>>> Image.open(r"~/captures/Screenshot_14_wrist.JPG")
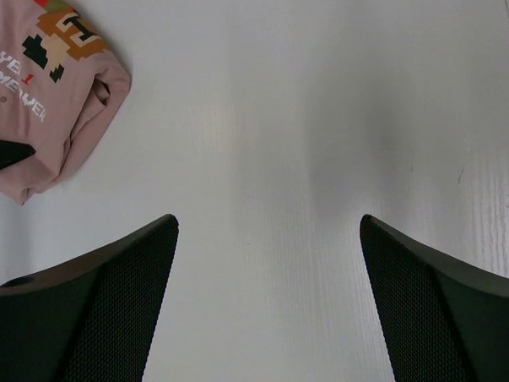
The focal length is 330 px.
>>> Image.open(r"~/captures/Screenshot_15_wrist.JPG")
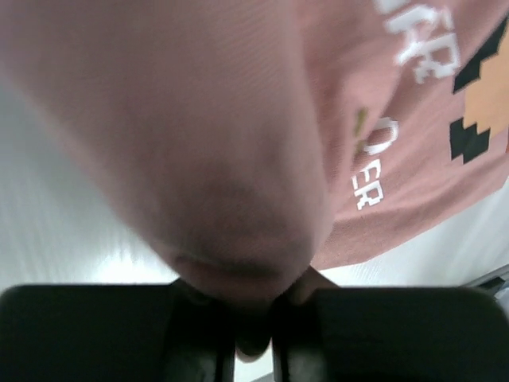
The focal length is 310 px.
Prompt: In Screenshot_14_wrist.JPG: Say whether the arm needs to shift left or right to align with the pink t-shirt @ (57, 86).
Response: Easy: left.

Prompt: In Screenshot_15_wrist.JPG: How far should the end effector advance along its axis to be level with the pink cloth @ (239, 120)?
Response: Estimated 0.5 inches.

